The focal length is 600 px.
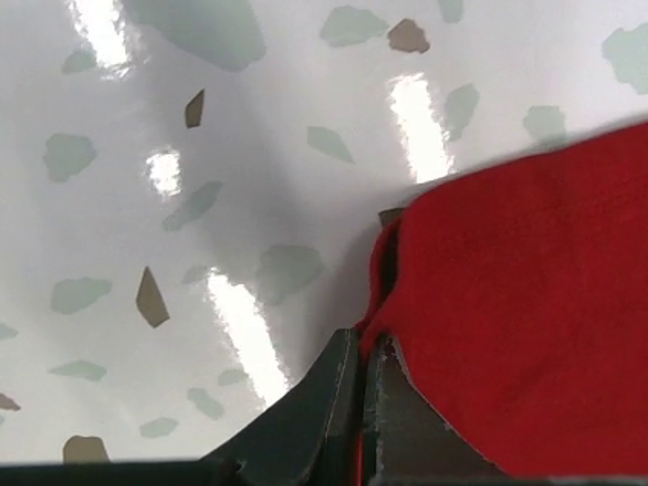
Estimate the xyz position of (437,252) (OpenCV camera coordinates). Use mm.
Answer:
(34, 3, 175)

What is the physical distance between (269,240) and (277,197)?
0.042 ft

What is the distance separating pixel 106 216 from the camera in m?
0.166

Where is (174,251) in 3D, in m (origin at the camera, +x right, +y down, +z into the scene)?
(-0.041, 0.002, 0.171)

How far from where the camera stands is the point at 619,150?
168mm

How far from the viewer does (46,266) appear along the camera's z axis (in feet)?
0.557

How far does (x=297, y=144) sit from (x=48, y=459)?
0.405ft

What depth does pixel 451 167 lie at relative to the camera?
0.169 metres

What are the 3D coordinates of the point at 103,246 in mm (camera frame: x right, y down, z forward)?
(-59, 1, 169)

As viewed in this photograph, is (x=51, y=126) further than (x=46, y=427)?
No

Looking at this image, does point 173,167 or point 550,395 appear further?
point 550,395

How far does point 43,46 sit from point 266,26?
0.053 m

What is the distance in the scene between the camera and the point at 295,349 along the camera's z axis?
185 millimetres

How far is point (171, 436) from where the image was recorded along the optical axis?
193 mm

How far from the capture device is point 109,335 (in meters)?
0.178

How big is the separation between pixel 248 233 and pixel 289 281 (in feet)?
0.062

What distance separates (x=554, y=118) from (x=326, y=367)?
0.336 feet

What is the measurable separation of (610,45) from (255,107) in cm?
10.0

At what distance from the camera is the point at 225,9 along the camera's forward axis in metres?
0.150

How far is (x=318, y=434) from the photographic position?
0.278ft

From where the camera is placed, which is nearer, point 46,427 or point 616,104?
point 616,104
